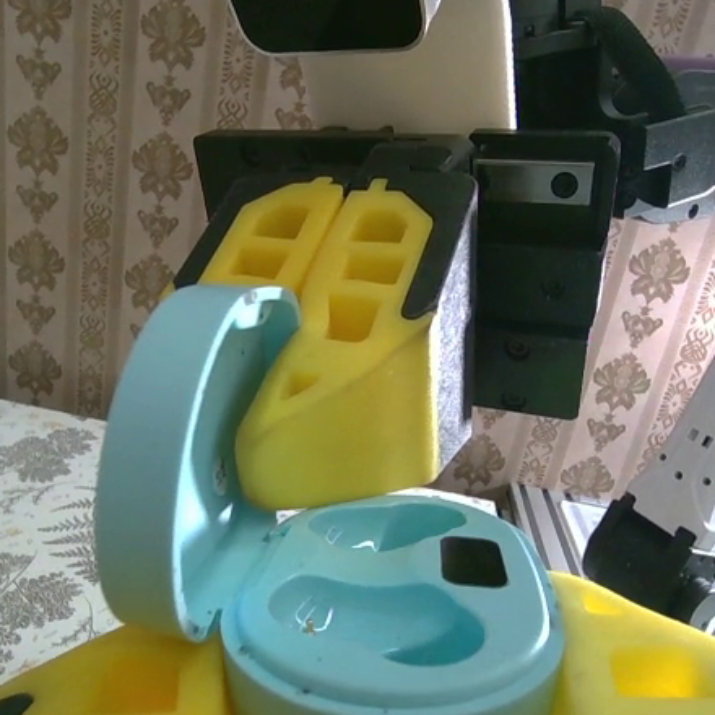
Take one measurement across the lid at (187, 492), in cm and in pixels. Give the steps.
Actual size ≈ 4.0 cm
Edge pixels: (171, 632), (211, 285)
Apparent size = √((211 - 171)² + (632 - 285)²) = 349 px
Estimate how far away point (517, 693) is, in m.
0.060
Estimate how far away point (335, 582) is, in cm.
7.6
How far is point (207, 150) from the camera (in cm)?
15.3
